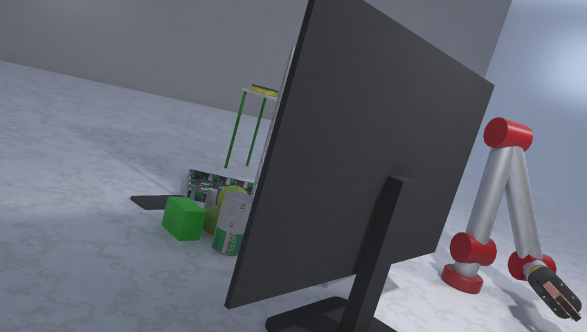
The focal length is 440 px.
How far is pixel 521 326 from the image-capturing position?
982mm

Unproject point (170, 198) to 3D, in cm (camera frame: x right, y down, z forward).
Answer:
(-26.3, 6.9, 95.3)

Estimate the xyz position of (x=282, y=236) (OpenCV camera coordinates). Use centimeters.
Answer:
(-1.2, 8.0, 50.8)

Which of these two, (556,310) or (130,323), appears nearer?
(130,323)

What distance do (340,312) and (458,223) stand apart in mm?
1278

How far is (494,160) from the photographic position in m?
1.08

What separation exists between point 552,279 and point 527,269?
0.460ft

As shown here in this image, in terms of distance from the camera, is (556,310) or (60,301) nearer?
(60,301)

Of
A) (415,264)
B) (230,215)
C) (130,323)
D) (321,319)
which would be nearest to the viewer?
(130,323)

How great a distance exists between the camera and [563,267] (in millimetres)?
1660

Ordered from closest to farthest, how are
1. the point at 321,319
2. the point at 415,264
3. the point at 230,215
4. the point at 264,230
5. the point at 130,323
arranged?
the point at 264,230
the point at 130,323
the point at 321,319
the point at 230,215
the point at 415,264

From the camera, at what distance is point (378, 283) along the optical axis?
2.259 ft

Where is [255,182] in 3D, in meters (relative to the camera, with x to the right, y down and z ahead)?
(-0.087, 0.038, 1.003)

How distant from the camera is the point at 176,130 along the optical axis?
2.18 metres

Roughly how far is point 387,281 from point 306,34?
737 millimetres

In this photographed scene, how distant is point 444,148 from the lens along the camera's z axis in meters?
0.78

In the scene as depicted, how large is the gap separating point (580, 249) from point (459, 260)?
1.41 meters

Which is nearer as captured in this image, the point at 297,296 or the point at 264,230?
the point at 264,230

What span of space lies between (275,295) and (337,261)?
0.12 m

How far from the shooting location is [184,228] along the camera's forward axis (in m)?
0.91

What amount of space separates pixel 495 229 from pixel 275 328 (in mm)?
1642

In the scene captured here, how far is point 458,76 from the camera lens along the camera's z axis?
2.368 feet

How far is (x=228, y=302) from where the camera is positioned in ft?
1.57
